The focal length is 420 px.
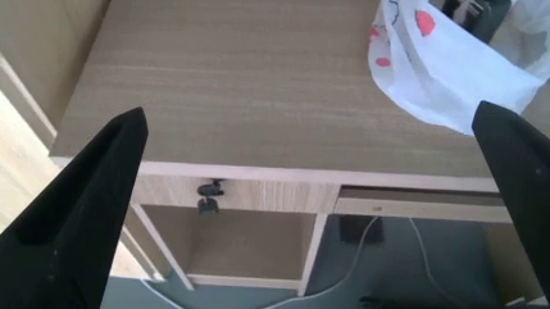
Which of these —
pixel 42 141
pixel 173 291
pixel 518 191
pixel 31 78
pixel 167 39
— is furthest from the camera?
pixel 173 291

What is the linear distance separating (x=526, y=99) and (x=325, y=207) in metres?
0.259

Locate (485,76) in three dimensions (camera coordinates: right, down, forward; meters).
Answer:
(0.200, -0.075, 0.403)

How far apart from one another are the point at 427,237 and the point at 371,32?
79.0cm

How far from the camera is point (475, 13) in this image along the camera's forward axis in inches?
17.87

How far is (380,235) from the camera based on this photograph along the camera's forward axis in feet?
3.775

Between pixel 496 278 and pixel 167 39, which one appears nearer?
pixel 167 39

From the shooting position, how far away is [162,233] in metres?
0.741

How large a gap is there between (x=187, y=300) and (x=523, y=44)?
89.3 cm

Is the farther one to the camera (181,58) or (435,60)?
(181,58)

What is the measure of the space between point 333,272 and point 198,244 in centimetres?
35.4

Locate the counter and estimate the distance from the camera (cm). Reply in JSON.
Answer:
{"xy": [244, 91], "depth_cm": 49.0}

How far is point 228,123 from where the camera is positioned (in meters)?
0.464

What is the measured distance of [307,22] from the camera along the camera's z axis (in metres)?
0.555

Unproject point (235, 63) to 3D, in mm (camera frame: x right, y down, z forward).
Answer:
(-49, -111, 513)

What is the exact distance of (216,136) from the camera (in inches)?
17.93

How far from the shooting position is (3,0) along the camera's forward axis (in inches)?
15.08

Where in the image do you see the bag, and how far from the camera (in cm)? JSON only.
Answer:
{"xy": [436, 53], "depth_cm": 42.7}

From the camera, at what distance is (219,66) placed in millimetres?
509
